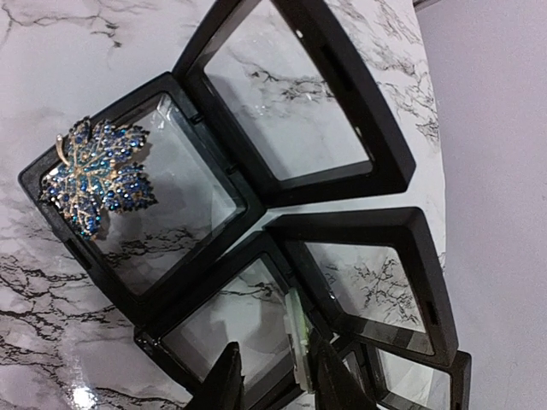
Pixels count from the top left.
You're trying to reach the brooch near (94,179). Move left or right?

Left

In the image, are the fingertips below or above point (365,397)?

Above

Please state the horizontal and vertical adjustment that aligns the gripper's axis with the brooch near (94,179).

2.3 inches left; 2.4 inches up

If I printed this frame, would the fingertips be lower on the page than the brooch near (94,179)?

Yes

